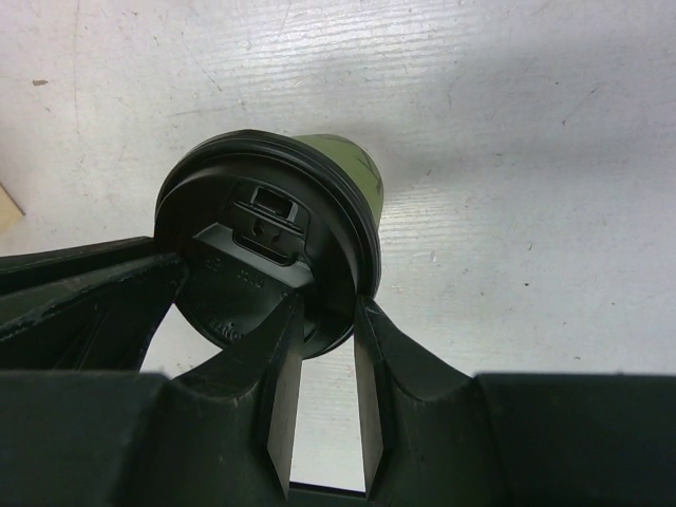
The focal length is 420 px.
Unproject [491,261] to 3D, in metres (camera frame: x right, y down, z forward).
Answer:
(0.092, 0.005, 0.245)

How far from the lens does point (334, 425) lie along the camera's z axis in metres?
0.328

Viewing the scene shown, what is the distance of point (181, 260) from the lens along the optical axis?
14.8 centimetres

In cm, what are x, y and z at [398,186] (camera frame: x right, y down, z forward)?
(3.6, -3.8, 24.1)

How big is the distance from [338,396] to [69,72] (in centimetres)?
28.9

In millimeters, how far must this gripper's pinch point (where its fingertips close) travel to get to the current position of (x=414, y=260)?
120

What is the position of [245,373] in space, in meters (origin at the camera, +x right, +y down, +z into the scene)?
(-0.017, 0.023, 0.079)

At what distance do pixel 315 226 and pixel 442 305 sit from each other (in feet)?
0.523

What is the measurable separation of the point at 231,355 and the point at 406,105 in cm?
17.9

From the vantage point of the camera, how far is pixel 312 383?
317 mm

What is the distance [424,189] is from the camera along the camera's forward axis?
0.239m

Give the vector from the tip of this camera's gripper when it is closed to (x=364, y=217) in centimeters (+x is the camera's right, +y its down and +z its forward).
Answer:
(1.2, -3.0, -1.3)

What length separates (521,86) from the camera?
206mm

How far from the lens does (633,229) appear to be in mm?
219

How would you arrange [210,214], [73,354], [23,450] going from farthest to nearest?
[210,214] > [73,354] > [23,450]

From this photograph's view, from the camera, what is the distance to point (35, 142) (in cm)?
29.3

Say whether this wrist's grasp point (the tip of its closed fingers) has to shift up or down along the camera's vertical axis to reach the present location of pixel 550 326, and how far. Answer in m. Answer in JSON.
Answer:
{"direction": "down", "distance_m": 0.027}

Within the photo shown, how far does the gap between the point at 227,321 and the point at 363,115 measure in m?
0.138

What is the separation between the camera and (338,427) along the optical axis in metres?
0.328

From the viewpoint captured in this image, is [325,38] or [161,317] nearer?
[161,317]

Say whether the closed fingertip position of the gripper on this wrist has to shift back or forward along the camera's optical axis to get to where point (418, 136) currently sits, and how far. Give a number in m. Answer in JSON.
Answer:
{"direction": "forward", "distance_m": 0.079}

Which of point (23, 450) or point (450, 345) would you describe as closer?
point (23, 450)

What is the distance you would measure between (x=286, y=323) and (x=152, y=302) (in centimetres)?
5.6

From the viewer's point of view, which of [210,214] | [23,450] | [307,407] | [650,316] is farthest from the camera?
[307,407]

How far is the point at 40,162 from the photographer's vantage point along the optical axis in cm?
29.9

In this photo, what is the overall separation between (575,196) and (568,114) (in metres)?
0.043

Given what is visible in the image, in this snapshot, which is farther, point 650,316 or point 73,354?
point 650,316
